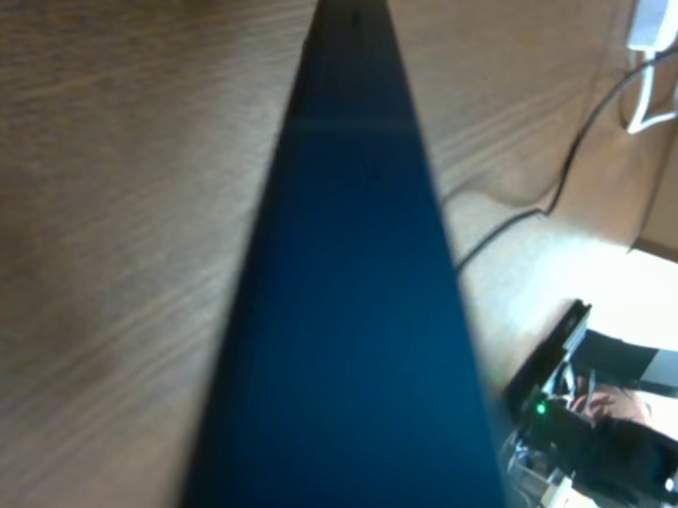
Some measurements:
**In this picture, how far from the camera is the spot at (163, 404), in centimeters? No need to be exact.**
17 cm

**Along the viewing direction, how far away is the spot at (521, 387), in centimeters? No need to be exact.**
51 cm

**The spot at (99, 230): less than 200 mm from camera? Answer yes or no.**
yes

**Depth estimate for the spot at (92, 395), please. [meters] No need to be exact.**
0.15 m

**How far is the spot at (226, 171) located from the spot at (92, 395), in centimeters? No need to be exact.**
8 cm

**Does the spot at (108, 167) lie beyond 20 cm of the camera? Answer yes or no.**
no

